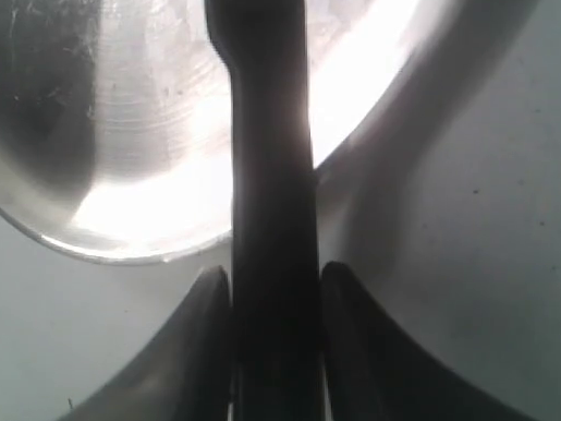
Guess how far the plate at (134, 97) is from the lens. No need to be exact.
Roughly 0.18 m
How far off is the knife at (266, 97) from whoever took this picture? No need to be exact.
Roughly 0.13 m
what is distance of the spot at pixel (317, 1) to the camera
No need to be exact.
Roughly 0.14 m
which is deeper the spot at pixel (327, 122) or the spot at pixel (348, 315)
The spot at pixel (327, 122)
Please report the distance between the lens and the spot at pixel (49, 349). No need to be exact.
Roughly 0.22 m
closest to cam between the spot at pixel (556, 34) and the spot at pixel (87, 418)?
The spot at pixel (87, 418)
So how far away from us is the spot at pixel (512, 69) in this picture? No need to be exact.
Roughly 0.12 m
